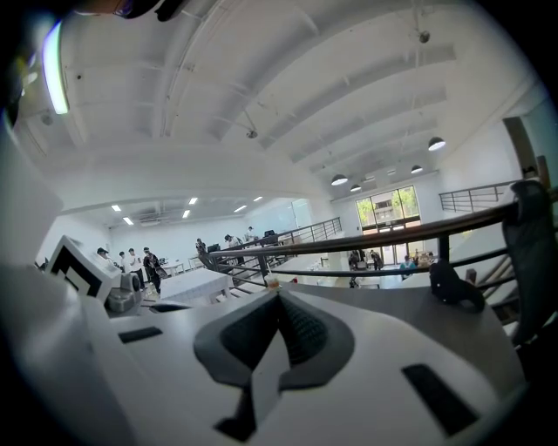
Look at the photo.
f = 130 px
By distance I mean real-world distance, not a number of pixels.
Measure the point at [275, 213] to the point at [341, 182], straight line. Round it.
3.1 metres
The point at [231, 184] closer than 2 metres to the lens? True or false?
false
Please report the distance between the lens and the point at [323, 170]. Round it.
5.4 metres
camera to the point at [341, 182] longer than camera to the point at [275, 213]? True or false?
false
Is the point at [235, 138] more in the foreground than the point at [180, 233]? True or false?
true
